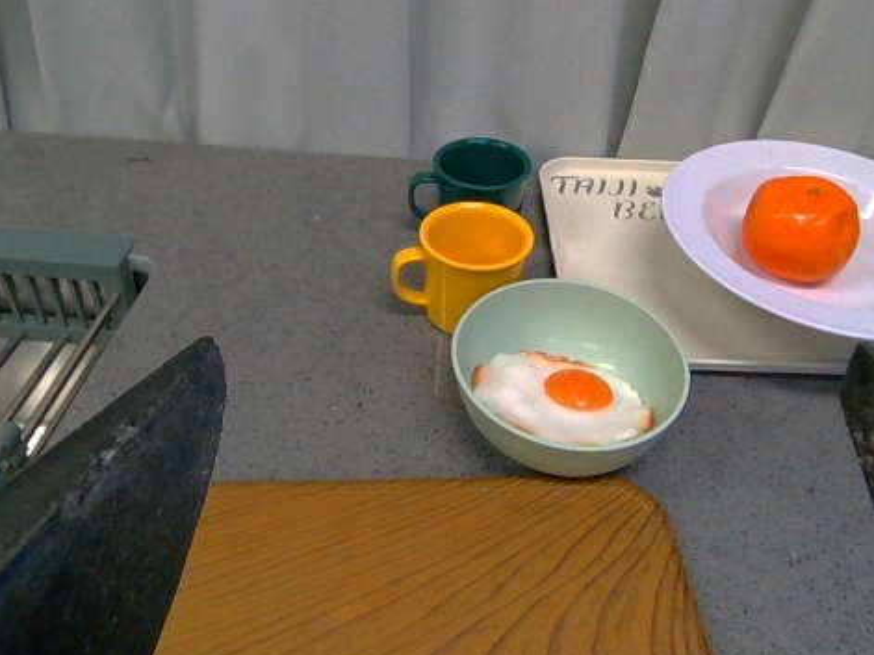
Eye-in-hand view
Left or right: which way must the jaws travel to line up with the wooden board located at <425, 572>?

Left

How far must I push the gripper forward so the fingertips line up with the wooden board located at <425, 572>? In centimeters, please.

14.8 centimeters

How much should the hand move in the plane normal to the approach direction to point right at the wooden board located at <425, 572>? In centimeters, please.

Left: 2.6 centimeters; down: 25.6 centimeters

